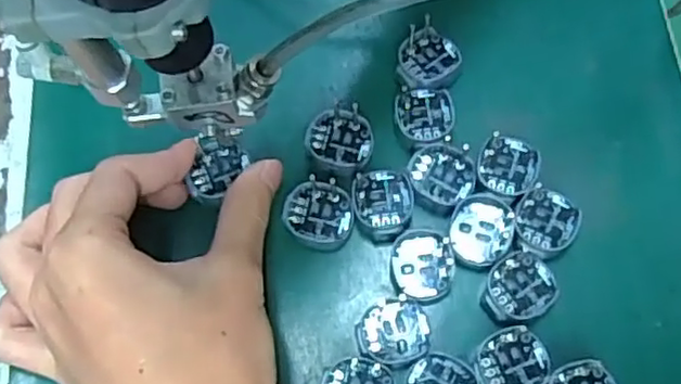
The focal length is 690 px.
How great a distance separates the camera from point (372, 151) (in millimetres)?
295

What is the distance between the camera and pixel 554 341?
273mm

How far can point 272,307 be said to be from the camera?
27.5 cm

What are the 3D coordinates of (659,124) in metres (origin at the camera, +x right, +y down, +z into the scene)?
(0.137, -0.029, 0.298)

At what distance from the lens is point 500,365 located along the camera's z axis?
0.26m

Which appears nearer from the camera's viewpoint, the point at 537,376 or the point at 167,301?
the point at 167,301

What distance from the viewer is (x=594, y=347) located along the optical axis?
27.2 cm

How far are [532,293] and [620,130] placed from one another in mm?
86

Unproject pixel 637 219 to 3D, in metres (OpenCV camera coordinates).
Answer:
(0.122, 0.011, 0.286)

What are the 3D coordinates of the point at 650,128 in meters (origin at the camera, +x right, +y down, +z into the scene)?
(0.133, -0.027, 0.299)

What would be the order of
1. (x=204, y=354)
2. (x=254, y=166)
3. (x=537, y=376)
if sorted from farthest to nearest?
(x=254, y=166) → (x=537, y=376) → (x=204, y=354)

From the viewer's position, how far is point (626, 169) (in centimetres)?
29.3

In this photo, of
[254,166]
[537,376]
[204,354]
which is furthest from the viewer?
[254,166]

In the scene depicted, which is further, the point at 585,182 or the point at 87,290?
the point at 585,182

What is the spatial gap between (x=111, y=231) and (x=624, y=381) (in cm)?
19.9

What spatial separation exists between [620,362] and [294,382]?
0.13 metres

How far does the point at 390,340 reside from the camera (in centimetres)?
26.9

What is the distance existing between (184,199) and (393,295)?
9.6 cm

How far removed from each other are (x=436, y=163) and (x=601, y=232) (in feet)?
0.24

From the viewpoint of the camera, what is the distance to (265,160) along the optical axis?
29.2cm

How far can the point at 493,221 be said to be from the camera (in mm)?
280

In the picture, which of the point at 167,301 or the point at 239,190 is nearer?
the point at 167,301
